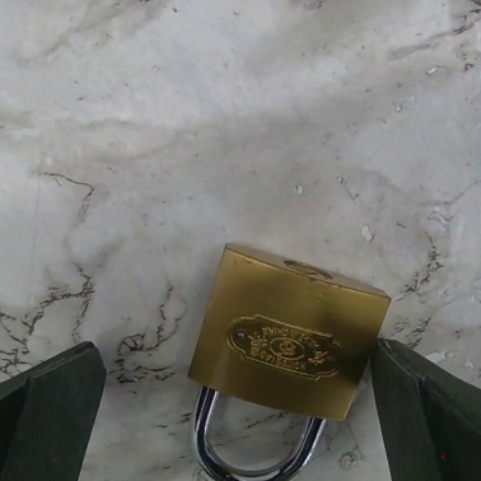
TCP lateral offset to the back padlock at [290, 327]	Right 1.5 centimetres
